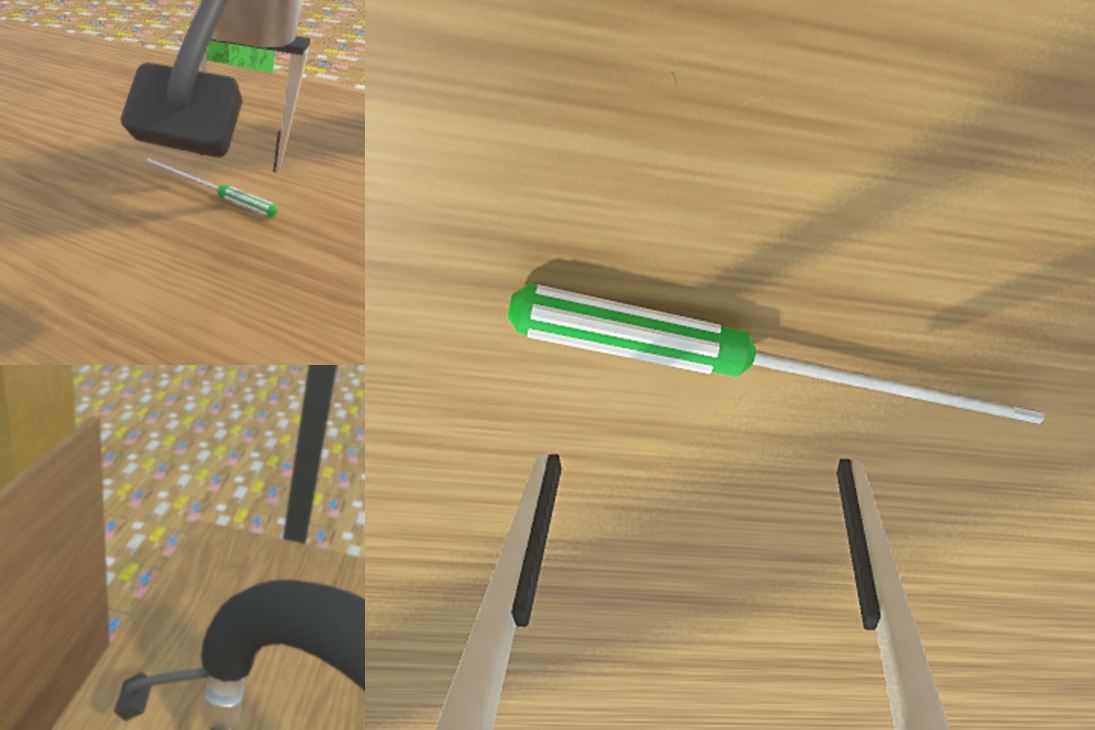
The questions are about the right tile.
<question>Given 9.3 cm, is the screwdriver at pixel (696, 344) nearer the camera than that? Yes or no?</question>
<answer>no</answer>
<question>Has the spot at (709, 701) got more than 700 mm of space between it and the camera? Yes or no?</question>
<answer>no</answer>
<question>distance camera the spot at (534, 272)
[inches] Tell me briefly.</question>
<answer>The spot at (534, 272) sits 5.8 in from the camera.</answer>
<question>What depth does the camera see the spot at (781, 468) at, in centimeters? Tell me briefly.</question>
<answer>The estimated depth of the spot at (781, 468) from the camera is 20.2 cm.</answer>
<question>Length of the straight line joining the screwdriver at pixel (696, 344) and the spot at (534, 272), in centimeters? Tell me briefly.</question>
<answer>From the screwdriver at pixel (696, 344) to the spot at (534, 272) it is 4.0 cm.</answer>
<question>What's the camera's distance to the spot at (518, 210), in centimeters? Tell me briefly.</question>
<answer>The spot at (518, 210) has a depth from the camera of 13.8 cm.</answer>
